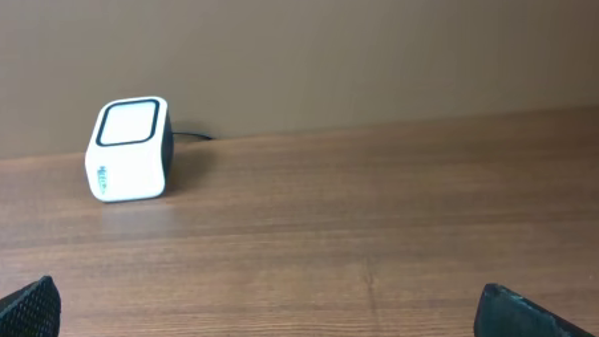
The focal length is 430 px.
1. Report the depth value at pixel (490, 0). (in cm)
approx. 56.1 centimetres
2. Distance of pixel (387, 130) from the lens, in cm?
approx. 61.9 centimetres
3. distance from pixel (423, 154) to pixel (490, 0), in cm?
approx. 22.0 centimetres
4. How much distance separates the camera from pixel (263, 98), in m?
approx. 0.610 metres
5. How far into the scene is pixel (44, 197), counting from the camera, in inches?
approx. 20.5 inches
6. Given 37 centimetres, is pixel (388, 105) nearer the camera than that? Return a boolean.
false
